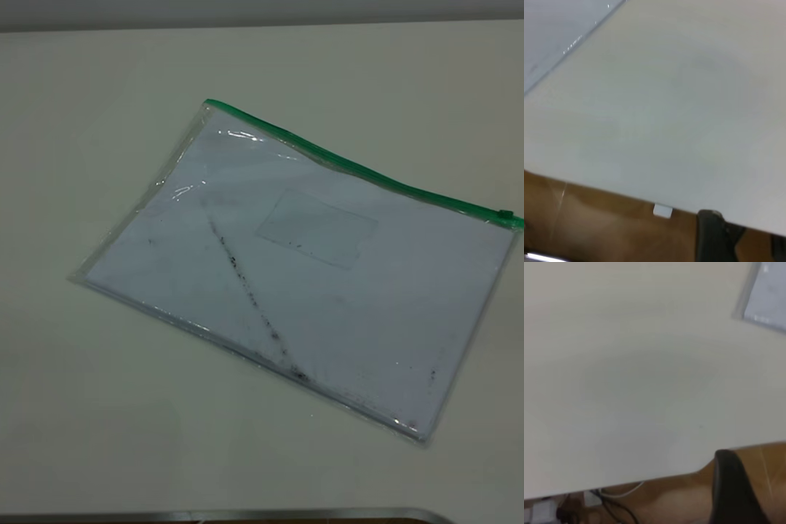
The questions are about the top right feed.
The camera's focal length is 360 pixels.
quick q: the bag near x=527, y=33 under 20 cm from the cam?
no
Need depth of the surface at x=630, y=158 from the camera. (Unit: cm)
I'd estimate 39.8 cm.
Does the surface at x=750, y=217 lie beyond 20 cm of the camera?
yes
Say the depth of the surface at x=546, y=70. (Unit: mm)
407 mm from the camera.
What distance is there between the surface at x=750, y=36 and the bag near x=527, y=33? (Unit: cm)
The distance is about 26.3 cm.
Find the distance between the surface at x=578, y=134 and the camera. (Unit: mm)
Looks like 395 mm.
